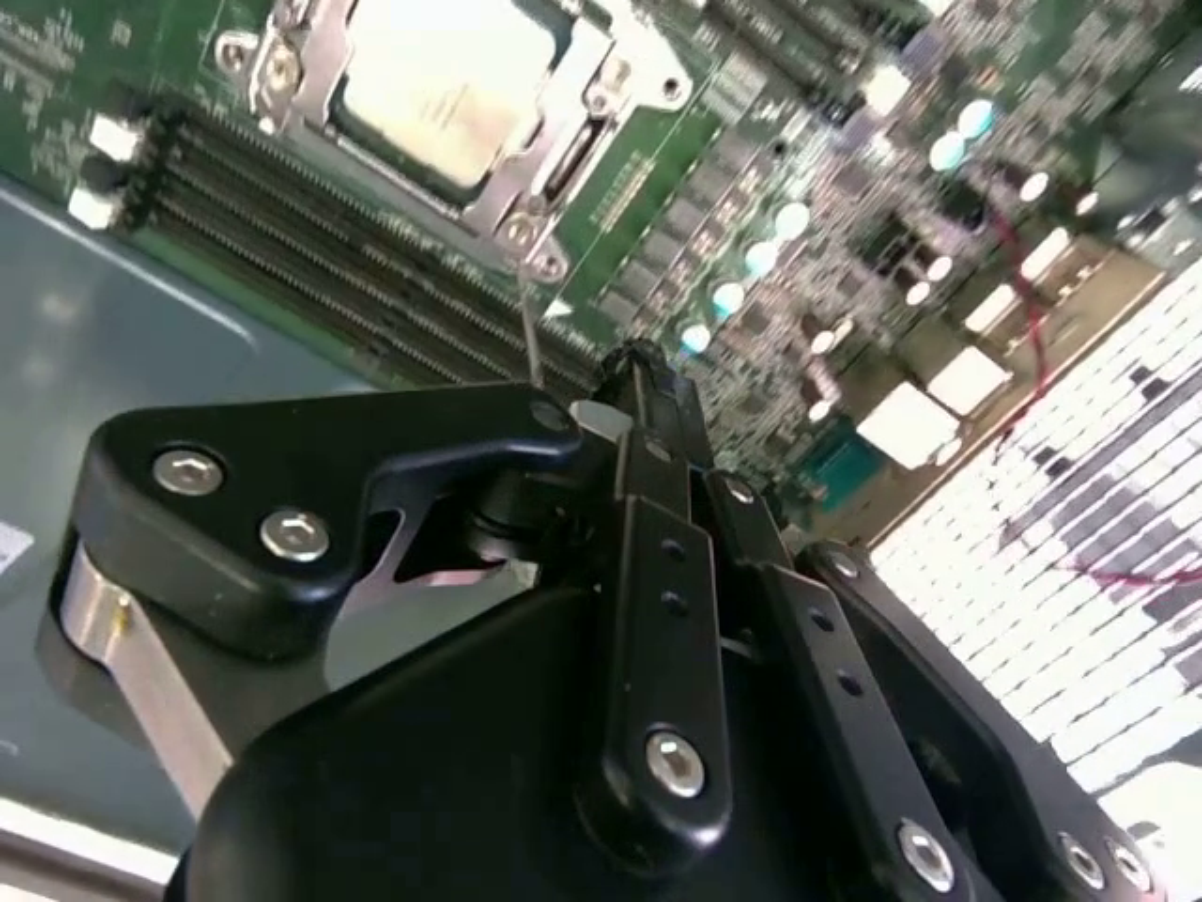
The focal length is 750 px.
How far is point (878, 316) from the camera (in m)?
0.218
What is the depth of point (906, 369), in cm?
20.7
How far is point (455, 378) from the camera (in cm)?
23.0
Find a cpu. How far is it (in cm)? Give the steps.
Pixel: (455, 85)
Opposite edges: (347, 64), (539, 116)
Span in pixels = √((539 − 347)² + (116 − 64)²) = 199 px
Actual span ≈ 4.8 cm
Distance = focal length × actual span / span in pixels = 750 × 4.8 / 199 = 18.1 cm
